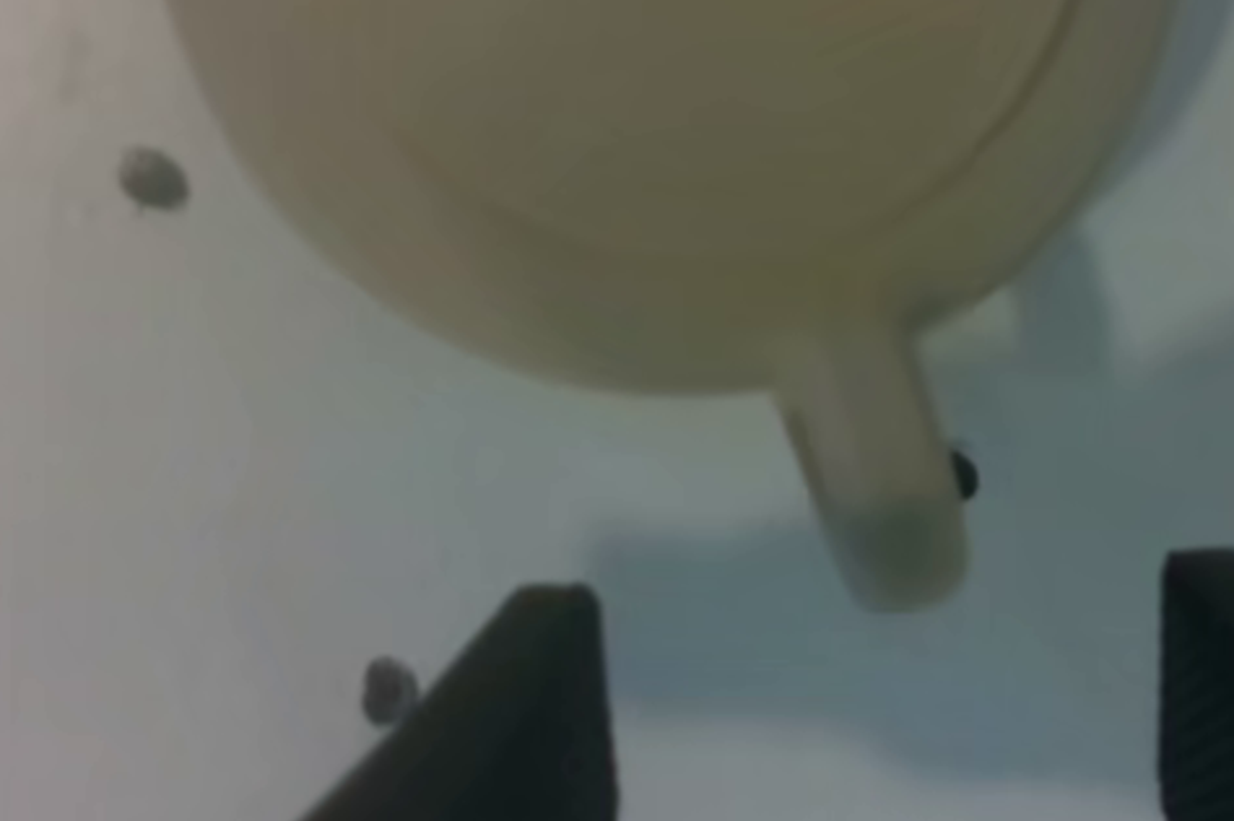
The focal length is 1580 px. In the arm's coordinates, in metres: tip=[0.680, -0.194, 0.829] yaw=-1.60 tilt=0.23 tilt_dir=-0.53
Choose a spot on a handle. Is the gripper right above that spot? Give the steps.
Handle: at (874, 487)
Where the gripper would land: (820, 568)
Offset right in the picture ≈ 0.004 m
Offset up in the picture ≈ 0.008 m
Picture right, in the arm's axes = (cos(yaw), sin(yaw)) = (cos(-1.60), sin(-1.60)) = (-0.029, -1.000)
Picture up, in the arm's axes = (-sin(yaw), cos(yaw)) = (1.000, -0.029)
Move = offset right × picture right + offset up × picture up = 0.004 × (-0.029, -1.000) + 0.008 × (1.000, -0.029) = (0.008, -0.004) m
New position = tip + move = (0.680, -0.194) + (0.008, -0.004) = (0.688, -0.198) m
Length of the move = √(0.008² + (-0.004)²) = 0.009 m
Lined up (within 0.02 m)? 0.009 < 0.02, so yes
